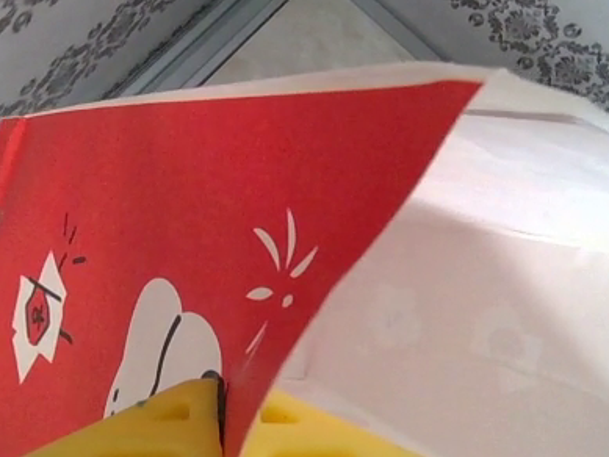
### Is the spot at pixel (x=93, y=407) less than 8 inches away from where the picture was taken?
yes

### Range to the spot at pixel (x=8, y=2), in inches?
It's 10.5 inches away.

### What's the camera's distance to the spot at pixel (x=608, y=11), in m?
Maybe 0.507 meters.

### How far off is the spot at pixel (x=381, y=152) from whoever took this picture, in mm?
74 millimeters or so.

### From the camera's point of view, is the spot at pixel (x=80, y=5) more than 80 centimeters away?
no

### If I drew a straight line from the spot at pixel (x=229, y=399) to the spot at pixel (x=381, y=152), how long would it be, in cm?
I get 3.9 centimeters.

